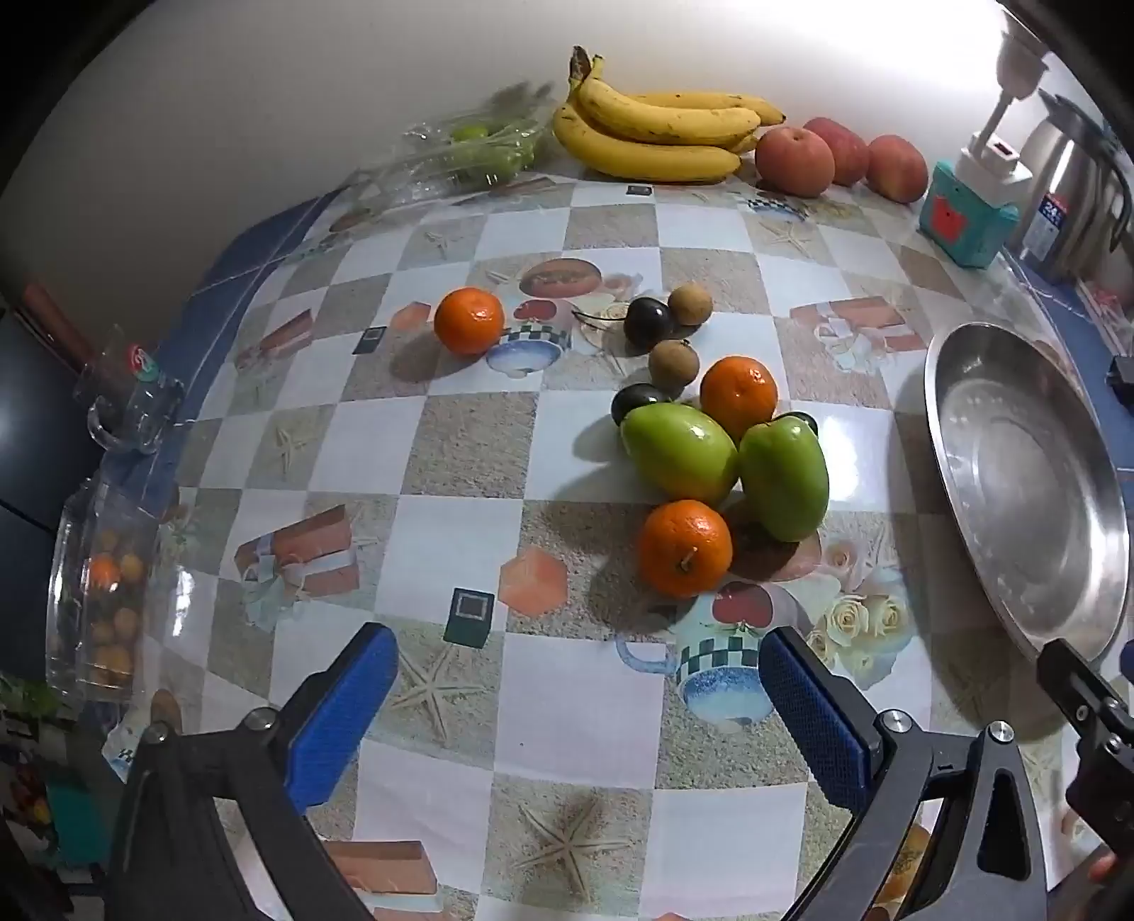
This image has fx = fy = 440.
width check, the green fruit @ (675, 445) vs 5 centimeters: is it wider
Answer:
No.
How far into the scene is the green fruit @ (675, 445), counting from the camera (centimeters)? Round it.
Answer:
16
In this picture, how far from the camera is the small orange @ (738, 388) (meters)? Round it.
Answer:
0.18
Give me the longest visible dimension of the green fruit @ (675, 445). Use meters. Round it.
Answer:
0.05
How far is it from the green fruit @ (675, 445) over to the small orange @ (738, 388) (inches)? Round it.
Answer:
2
